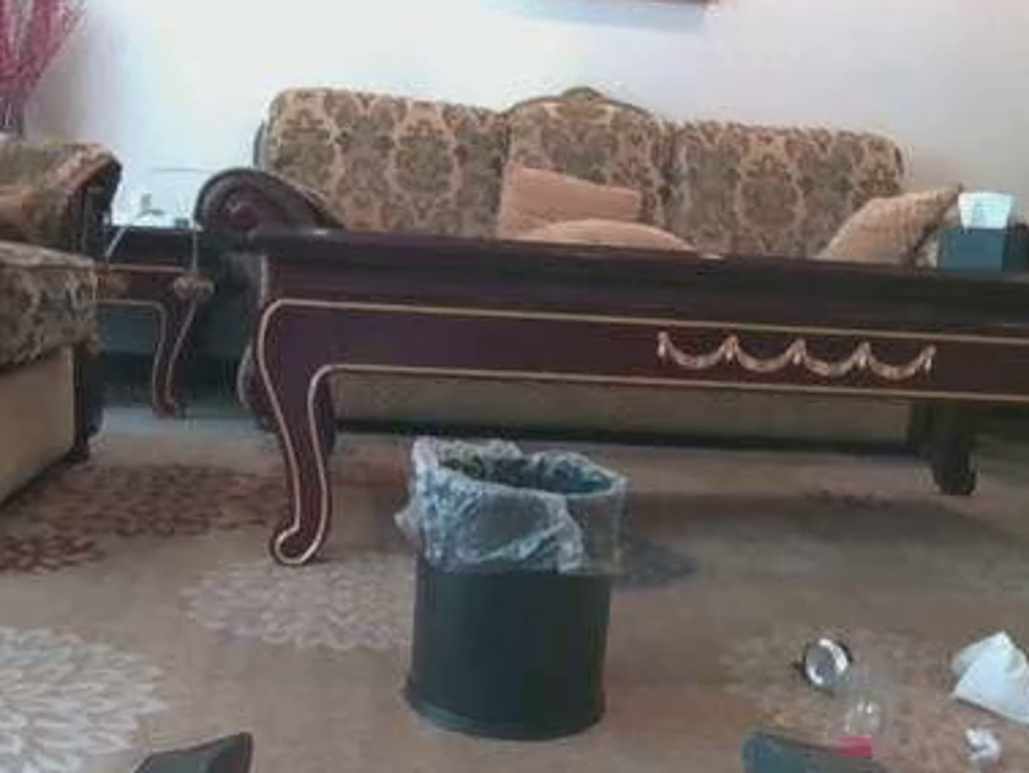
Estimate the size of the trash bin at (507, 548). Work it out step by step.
True span ≈ 33.0 cm
Edges: (489, 736), (518, 447)
Apparent span = √((518 − 489)² + (736 − 447)²) = 290 px
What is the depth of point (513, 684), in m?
1.125
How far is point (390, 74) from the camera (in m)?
3.574
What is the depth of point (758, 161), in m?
3.429
